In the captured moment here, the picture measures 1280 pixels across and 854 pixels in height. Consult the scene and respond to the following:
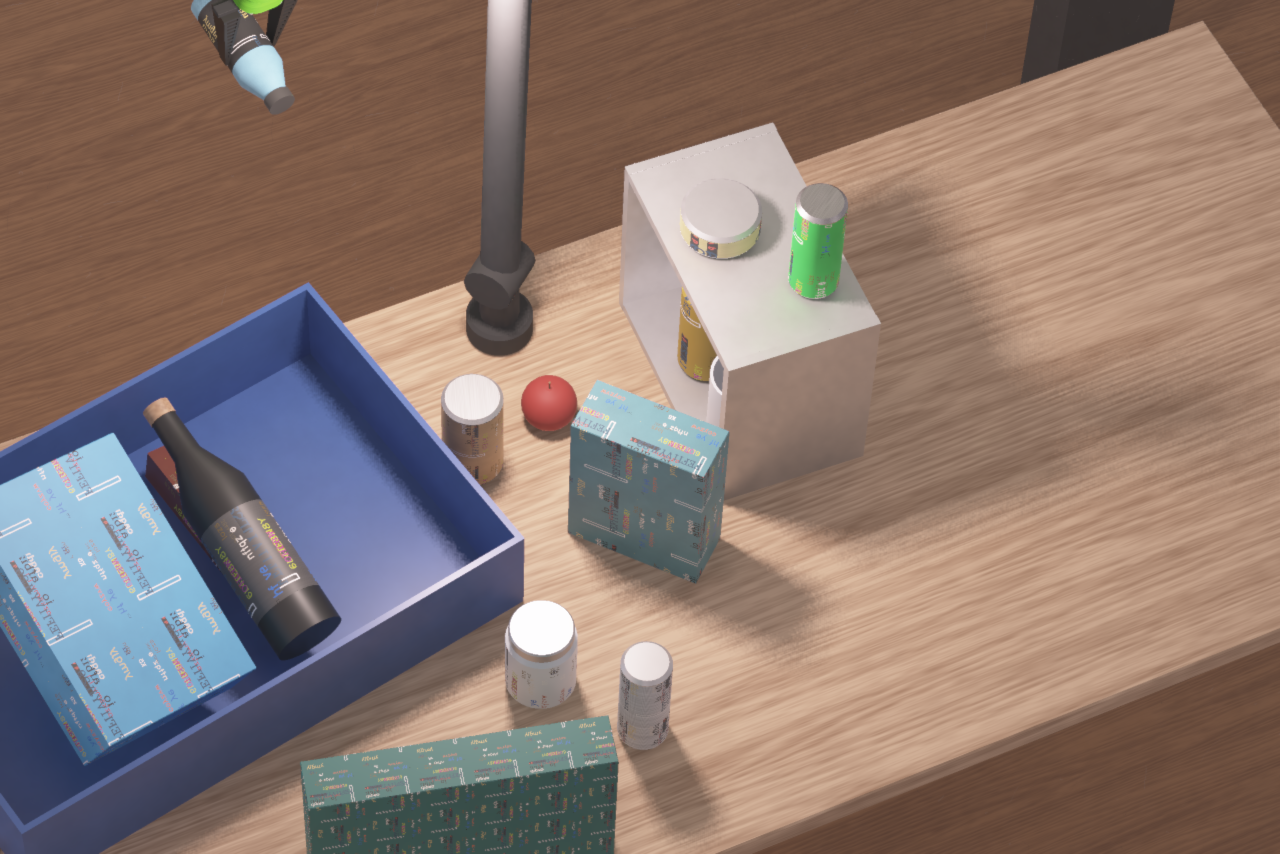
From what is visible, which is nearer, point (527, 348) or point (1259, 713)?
point (527, 348)

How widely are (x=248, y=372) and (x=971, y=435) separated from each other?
30.92 inches

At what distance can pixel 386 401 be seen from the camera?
4342 millimetres

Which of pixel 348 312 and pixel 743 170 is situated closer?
pixel 743 170

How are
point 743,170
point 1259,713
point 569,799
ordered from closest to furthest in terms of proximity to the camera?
1. point 569,799
2. point 743,170
3. point 1259,713

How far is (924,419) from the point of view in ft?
14.621

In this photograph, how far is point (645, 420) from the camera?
13.778ft

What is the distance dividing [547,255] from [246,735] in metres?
0.724

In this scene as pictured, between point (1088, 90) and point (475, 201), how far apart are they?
45.71 inches

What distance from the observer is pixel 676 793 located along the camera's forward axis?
4.181 meters

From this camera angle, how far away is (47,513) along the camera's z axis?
4098mm

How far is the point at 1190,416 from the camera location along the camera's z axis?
447.0 centimetres

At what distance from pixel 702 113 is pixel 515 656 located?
1.704m

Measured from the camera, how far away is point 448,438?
14.207 ft

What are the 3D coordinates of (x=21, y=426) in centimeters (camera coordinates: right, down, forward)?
(-81.2, -0.1, 538.1)

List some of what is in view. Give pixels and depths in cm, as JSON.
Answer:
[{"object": "bottle", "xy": [251, 58], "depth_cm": 428.9}, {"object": "can", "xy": [474, 424], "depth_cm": 429.0}]

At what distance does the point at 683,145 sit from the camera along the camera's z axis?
18.653 feet

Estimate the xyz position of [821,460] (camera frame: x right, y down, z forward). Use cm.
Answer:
(19.5, 3.6, 440.0)
